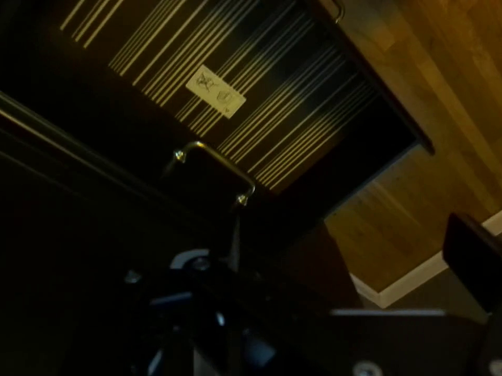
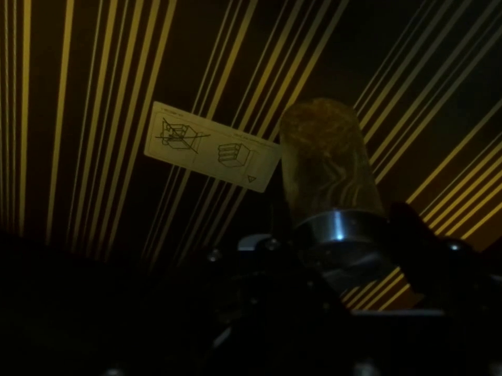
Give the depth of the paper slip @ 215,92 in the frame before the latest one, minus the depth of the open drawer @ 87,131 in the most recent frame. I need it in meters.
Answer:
0.388 metres
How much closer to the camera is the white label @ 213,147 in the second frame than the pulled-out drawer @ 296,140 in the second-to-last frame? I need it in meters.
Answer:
0.468 metres
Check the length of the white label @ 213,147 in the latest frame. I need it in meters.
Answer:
0.100 metres
